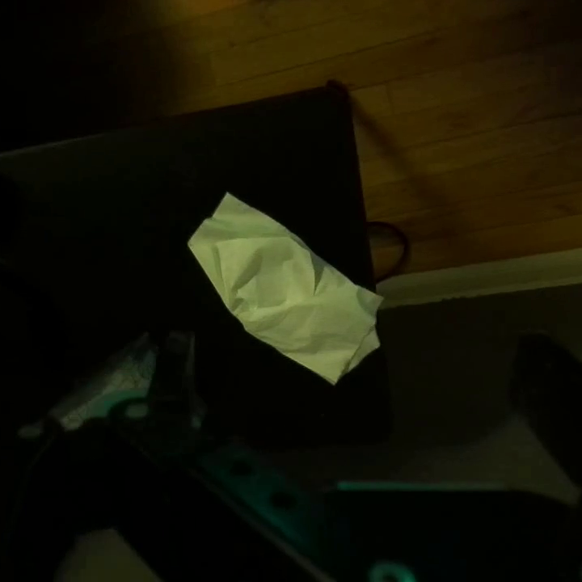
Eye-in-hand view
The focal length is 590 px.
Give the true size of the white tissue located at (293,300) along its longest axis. 21.9 cm
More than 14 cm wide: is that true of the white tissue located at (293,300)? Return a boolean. false
